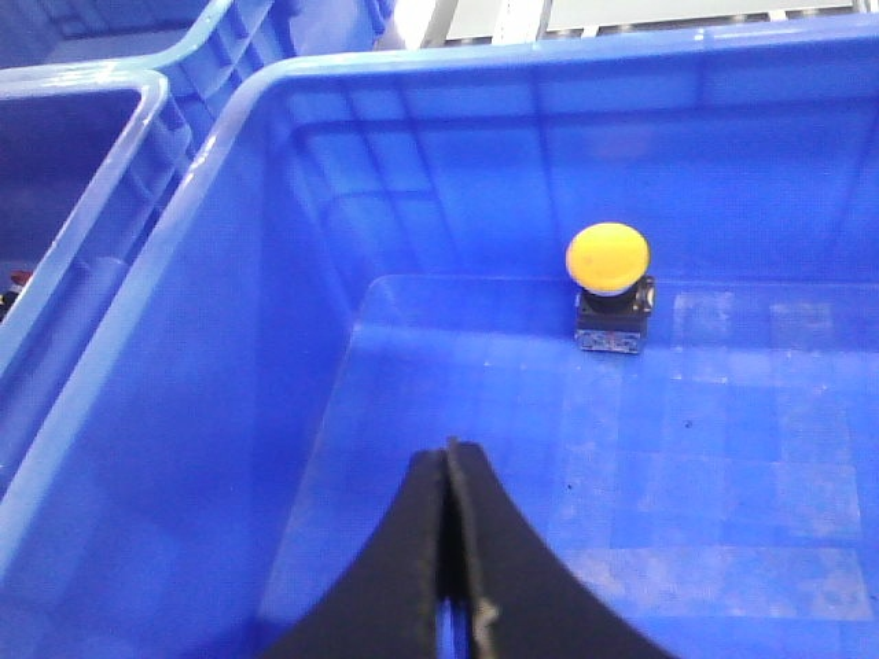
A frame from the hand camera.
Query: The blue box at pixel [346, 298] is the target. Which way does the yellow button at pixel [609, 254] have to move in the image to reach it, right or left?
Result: Left.
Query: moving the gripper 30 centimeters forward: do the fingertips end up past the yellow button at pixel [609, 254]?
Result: Yes.
